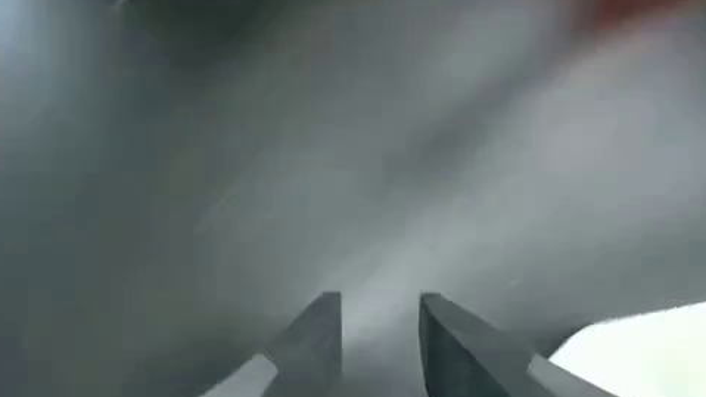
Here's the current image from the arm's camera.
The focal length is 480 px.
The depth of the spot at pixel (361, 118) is 23.2 cm.
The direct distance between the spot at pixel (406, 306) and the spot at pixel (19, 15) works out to 21.5 cm.
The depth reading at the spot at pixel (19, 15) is 21.0 cm.
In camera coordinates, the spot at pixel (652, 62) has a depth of 28.0 cm.
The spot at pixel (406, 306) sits 21.4 cm from the camera.
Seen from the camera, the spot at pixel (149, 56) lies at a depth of 21.8 cm.
